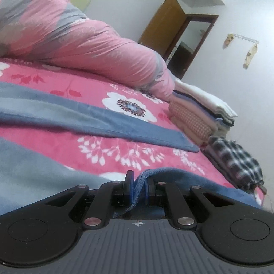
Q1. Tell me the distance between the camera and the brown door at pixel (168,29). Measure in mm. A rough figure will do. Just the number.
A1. 2174

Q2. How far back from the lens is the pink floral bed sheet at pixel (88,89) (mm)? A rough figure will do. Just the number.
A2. 555

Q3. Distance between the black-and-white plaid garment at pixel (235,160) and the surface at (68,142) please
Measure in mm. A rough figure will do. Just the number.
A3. 532

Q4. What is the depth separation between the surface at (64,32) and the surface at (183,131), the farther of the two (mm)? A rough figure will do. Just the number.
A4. 261

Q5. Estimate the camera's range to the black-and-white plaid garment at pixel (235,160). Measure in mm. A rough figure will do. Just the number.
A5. 486

